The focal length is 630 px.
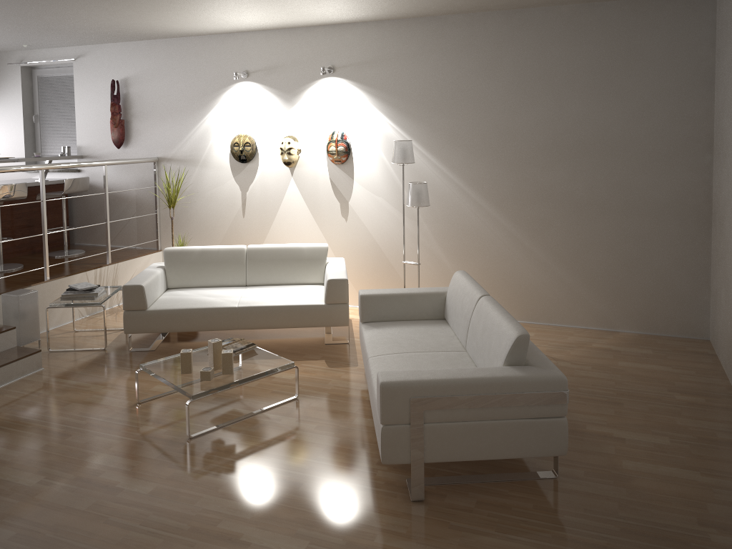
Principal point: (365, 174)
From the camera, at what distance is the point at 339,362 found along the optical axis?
474 centimetres

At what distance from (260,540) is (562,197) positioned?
379 cm

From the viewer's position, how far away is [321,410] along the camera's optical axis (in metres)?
3.92

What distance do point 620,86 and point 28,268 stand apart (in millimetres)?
5781

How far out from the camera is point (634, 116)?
5.22m

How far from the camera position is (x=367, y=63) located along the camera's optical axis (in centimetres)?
604

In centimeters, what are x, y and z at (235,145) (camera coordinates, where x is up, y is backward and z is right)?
(30, -659, -137)

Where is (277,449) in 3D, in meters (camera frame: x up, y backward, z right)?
(-1.52, -3.44, -0.49)

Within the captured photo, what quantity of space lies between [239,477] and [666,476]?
7.03 feet

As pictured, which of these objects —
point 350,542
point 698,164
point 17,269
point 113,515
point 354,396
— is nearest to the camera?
point 350,542

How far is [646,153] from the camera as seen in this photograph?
5.21 metres

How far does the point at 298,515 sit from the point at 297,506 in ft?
0.22

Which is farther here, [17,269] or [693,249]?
[17,269]

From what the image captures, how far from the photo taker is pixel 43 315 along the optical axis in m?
5.59

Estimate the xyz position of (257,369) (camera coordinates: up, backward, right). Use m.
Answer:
(-1.23, -3.95, -0.68)

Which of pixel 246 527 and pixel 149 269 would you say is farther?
pixel 149 269

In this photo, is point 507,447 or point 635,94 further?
point 635,94

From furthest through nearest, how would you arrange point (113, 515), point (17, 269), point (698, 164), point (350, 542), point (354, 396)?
point (17, 269) → point (698, 164) → point (354, 396) → point (113, 515) → point (350, 542)

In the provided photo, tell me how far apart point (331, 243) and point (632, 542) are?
13.3 feet

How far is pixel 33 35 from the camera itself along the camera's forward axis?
21.4ft

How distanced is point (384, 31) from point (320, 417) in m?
3.58

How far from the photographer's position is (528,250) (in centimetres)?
561

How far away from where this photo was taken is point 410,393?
2.90 m
